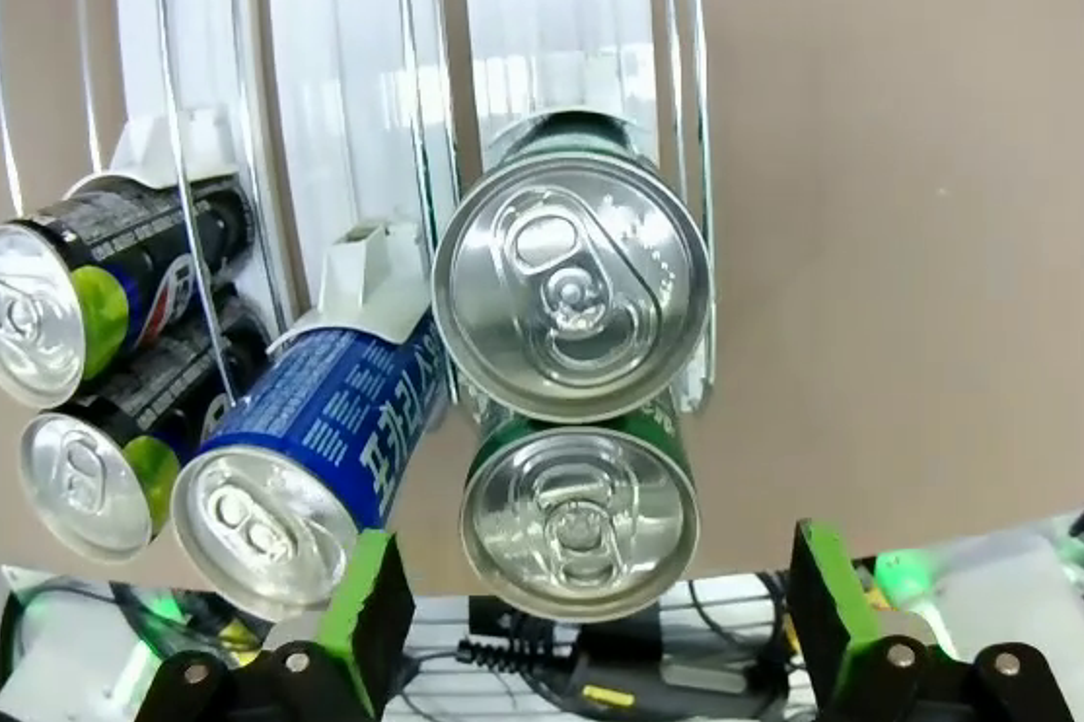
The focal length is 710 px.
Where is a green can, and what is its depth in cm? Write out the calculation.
Position in the image: (580, 514)
Endpoints: (462, 510), (697, 508)
Size in pixels = √((697 - 462)² + (510 - 508)²) = 235 px
Actual size ≈ 5.0 cm
Distance from the camera = focal length × actual size / size in pixels = 710 × 5.0 / 235 = 15.1 cm
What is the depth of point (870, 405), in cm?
30.0
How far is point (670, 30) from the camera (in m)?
0.241
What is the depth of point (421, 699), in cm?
54.4
